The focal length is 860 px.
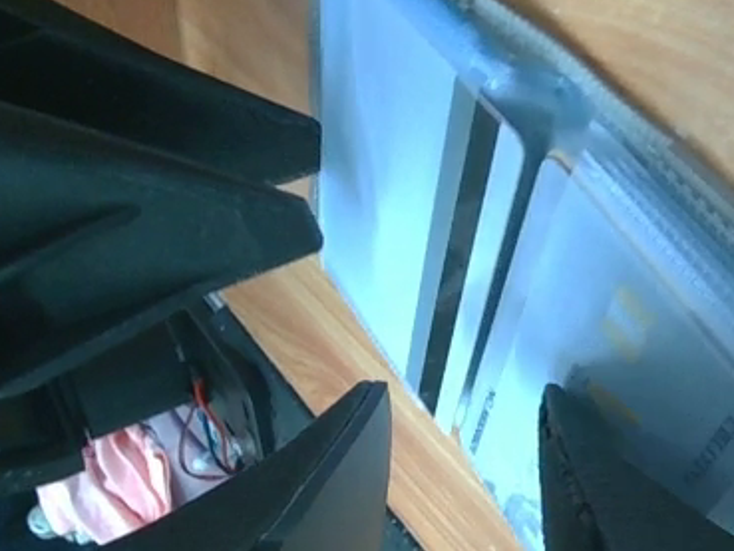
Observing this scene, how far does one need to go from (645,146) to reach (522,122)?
0.02 metres

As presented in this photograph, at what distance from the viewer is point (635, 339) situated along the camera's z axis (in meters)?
0.12

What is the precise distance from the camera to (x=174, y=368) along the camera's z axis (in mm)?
438

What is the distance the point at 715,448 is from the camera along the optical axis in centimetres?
11.1

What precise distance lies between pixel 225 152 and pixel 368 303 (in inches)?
1.90

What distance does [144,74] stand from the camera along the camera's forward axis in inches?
7.69

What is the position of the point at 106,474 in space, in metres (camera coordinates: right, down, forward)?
(-0.246, 0.192, 0.862)

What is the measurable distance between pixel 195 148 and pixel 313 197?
4.0 centimetres

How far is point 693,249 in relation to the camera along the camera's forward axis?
109mm

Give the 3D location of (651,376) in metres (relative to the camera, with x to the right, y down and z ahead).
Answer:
(0.042, 0.015, 0.120)

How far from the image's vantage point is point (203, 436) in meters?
0.52

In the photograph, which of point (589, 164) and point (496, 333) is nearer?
point (589, 164)

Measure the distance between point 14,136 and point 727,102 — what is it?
0.404ft

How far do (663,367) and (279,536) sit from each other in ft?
0.20

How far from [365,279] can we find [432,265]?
0.04 metres

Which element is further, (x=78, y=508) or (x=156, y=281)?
(x=78, y=508)

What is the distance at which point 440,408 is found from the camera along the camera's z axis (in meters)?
0.19

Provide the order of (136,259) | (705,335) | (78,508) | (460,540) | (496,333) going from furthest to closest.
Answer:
(78,508) → (460,540) → (136,259) → (496,333) → (705,335)

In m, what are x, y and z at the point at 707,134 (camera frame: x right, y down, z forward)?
(0.047, -0.019, 0.112)

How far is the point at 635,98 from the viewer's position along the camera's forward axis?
0.12m

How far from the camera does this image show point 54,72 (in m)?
0.20

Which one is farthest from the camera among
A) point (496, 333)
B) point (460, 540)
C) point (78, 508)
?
point (78, 508)

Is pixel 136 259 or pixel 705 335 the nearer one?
pixel 705 335
